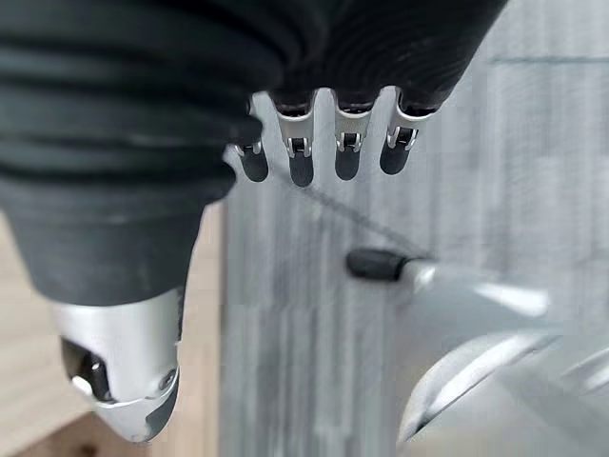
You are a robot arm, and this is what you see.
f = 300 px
The range from the camera to the point at x=511, y=223 is 55.5 centimeters.
The point at x=173, y=382 and the point at x=417, y=177 differ in depth, and the closer of them is the point at x=173, y=382.
In this image, the depth of the point at x=495, y=194 is roughly 55.9 centimeters.
The point at x=98, y=355 appears at a camera distance of 6.4 centimeters.
The scene depth at the point at x=562, y=77 is 53.2 centimeters.
The camera is separated from the point at x=355, y=248 by 60.2 centimeters.
